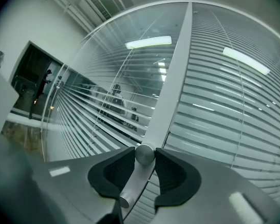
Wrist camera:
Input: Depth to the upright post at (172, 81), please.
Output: 4.8 inches
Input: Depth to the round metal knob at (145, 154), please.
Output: 4.2 inches
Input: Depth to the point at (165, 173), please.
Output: 2.7 inches
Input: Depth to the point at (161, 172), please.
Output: 3.1 inches
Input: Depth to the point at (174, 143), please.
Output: 4.6 inches
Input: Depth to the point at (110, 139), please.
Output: 7.2 inches
